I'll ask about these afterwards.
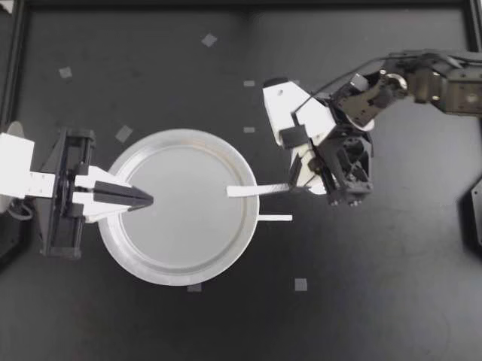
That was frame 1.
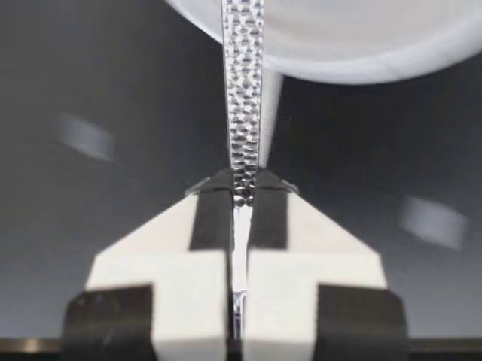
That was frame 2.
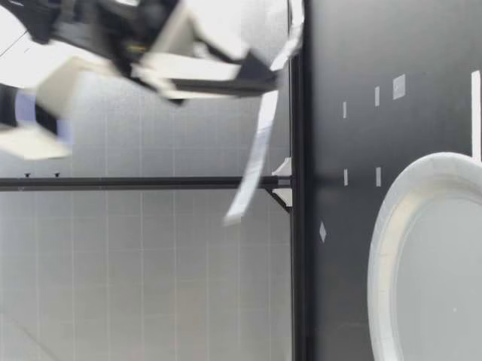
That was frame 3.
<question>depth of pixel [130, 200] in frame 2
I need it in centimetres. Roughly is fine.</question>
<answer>32cm.</answer>
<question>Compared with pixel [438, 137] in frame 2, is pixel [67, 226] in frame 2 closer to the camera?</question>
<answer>No.</answer>
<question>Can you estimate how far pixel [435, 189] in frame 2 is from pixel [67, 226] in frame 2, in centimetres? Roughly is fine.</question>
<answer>24cm.</answer>
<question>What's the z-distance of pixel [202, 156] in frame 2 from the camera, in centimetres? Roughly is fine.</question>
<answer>30cm.</answer>
